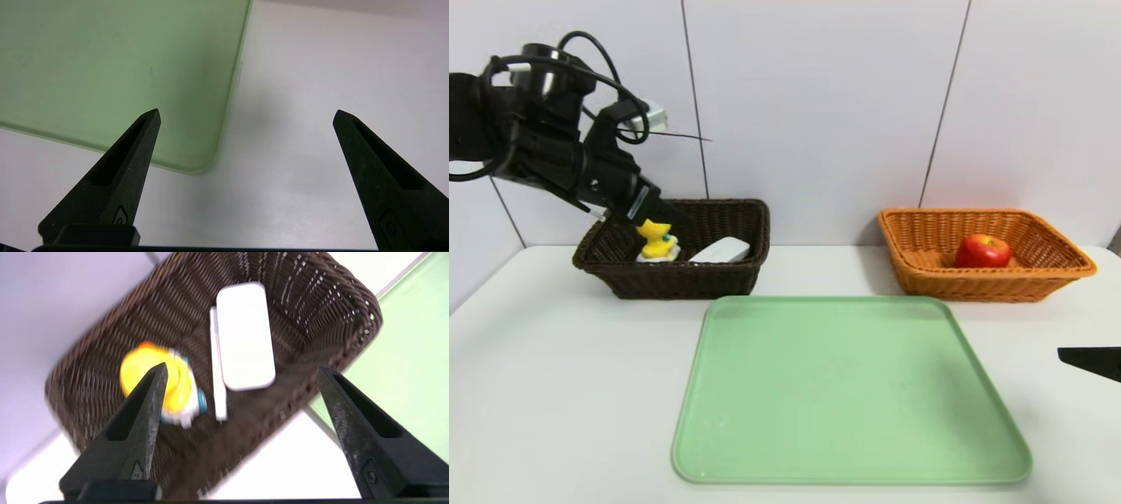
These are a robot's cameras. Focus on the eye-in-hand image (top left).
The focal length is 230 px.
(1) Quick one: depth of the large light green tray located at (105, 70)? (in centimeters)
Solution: 29.4 cm.
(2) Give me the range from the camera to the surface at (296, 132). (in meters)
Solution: 0.258 m.
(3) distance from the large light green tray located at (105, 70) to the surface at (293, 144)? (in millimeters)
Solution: 253 mm.
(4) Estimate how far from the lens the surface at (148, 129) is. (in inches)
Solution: 4.0 in.
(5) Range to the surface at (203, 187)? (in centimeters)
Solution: 26.4 cm.
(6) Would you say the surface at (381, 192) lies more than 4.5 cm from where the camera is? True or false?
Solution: True.
